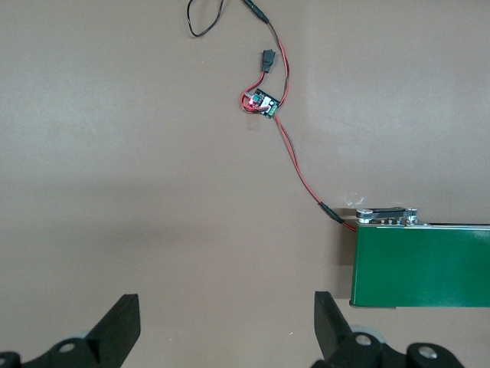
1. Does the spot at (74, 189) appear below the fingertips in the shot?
no
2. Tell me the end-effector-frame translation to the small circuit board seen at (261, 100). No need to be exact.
4 cm right, then 19 cm up, then 39 cm forward
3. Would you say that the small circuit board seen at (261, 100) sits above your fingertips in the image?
yes
